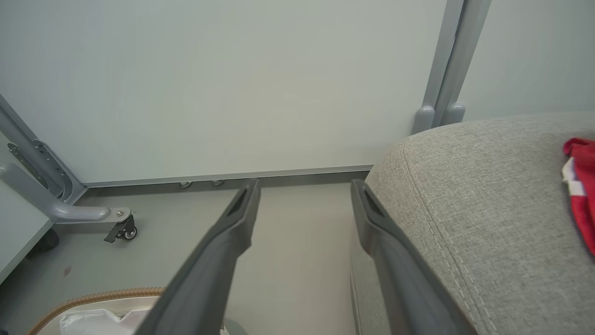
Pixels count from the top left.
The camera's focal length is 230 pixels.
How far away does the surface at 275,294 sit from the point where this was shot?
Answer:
Around 44.3 cm
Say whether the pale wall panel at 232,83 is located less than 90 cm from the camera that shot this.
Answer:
Yes
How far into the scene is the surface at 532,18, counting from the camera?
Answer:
Around 37.6 cm
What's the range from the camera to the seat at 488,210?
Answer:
Around 15.5 cm
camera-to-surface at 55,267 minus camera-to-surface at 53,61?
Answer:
Around 10.9 cm
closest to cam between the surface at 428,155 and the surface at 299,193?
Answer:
The surface at 428,155
